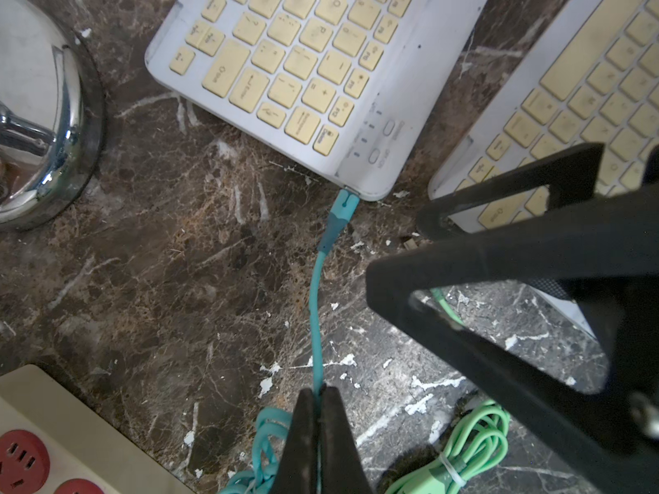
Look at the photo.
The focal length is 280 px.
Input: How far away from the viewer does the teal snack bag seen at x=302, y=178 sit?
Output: Not in view.
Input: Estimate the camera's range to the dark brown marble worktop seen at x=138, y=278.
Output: 18.2 cm.
